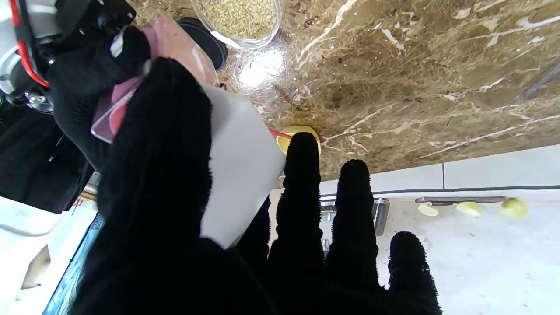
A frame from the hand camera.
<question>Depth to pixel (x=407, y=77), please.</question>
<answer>Maybe 34.4 centimeters.</answer>
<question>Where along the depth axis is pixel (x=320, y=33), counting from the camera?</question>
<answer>Pixel (x=320, y=33) sits about 31.2 centimeters away.</answer>
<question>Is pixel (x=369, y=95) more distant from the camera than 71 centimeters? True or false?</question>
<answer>False</answer>
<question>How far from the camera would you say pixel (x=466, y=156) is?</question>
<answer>Close to 48.1 centimeters.</answer>
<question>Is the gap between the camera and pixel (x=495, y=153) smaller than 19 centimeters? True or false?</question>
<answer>False</answer>
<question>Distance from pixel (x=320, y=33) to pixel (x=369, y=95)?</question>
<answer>I'd say 13.3 centimeters.</answer>
